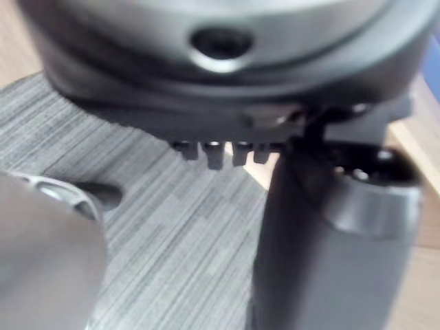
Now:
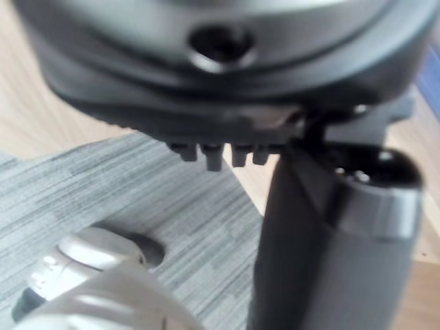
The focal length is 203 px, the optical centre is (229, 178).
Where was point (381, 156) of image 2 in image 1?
on the gripper
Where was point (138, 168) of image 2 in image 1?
[62, 112]
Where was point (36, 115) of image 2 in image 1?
out of view
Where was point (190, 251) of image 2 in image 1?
[148, 186]
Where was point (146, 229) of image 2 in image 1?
[92, 174]
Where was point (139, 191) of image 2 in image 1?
[71, 137]
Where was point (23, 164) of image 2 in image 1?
out of view
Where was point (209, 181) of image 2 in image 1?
hidden
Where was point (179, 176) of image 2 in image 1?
hidden
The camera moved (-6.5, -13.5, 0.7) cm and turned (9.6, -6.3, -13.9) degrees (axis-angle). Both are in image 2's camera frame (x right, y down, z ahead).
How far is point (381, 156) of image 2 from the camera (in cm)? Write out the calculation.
Same point in image 1: it moves with the camera, so can't triangulate
Depth by eye ≈ 5.1 cm
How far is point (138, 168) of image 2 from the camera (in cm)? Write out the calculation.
Same point in image 1: (62, 112)
Lens distortion: small
Without the rotation = (62, 112) rotated by (-9.6, 6.3, 13.9) degrees = (117, 120)
Shift in y = 120 − 168 = -48 px
Pixels from centre = 120 − 178 = -58 px
Depth = (focal length × move down − pixels from centre × move ahead) / shift = (203 × (-13.5) − (-58) × 0.7) / (-48) = (-2740.5 − (-40.6)) / (-48) = -2699.9 / (-48) = 56.2 cm
